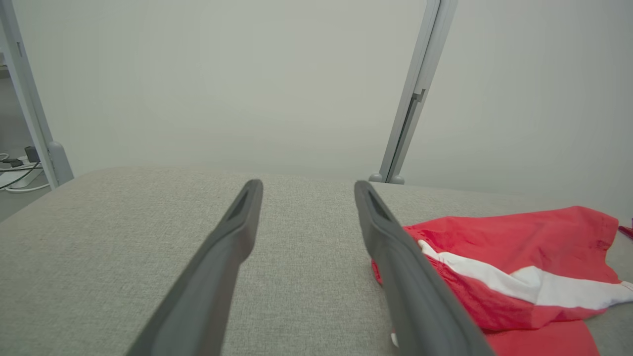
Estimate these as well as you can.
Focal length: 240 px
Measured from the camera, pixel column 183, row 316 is 53 millimeters away.
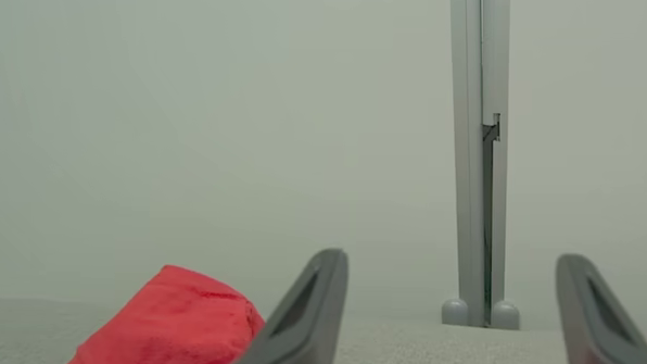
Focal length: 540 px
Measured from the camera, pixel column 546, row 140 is 608 millimeters away.
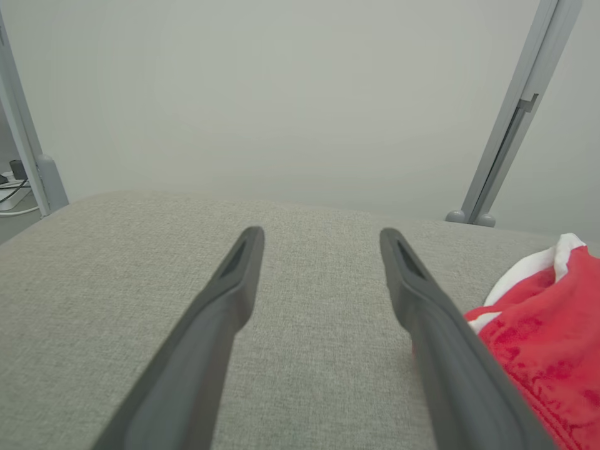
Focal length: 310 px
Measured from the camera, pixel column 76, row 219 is 351 millimeters away.
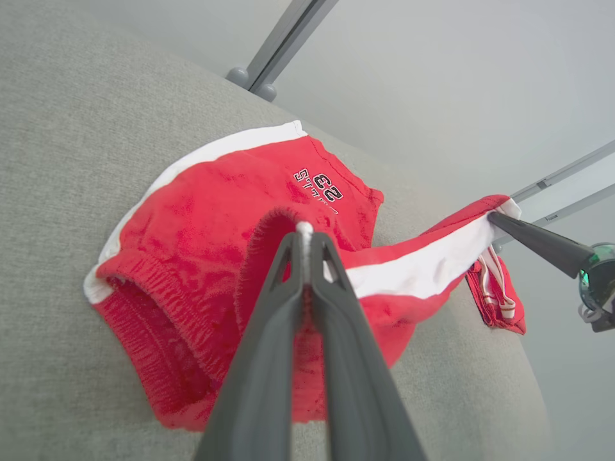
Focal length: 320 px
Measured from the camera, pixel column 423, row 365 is 310 millimeters away.
